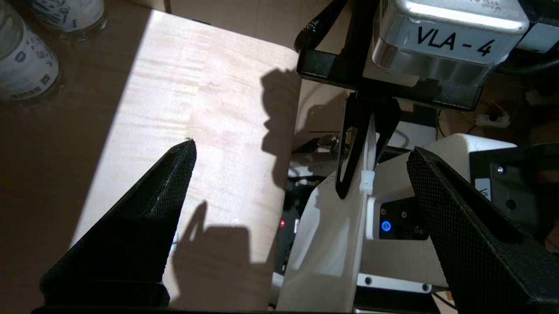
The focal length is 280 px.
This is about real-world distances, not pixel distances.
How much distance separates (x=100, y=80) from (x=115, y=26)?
7.2 centimetres

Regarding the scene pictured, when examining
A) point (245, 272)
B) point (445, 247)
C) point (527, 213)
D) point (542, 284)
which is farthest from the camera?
point (245, 272)

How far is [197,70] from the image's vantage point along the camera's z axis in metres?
0.341

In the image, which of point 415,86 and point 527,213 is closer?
point 415,86

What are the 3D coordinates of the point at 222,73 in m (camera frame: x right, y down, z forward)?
(-0.071, -0.109, 0.347)

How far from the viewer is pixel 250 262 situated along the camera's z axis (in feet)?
1.002

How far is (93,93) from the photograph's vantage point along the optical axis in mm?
307

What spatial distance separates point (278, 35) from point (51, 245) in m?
1.193

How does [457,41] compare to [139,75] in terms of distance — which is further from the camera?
[139,75]

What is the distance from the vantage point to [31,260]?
261 mm

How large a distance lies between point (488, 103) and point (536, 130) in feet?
0.983

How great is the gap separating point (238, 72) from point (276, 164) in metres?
0.125

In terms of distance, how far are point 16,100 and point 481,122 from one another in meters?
1.639

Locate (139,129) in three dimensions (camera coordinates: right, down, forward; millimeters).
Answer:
(-154, -36, 309)

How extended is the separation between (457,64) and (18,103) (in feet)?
1.193

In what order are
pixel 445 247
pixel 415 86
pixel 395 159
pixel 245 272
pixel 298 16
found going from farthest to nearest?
pixel 298 16, pixel 395 159, pixel 245 272, pixel 415 86, pixel 445 247

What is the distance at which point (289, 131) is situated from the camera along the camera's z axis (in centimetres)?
35.3

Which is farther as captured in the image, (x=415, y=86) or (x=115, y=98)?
(x=115, y=98)

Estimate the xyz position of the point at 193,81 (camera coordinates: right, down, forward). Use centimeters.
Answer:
(-10.4, -9.6, 33.6)

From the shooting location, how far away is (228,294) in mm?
293

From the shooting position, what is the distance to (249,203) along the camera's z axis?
0.319m

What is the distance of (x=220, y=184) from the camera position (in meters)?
0.316

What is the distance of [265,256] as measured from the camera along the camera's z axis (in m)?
0.313
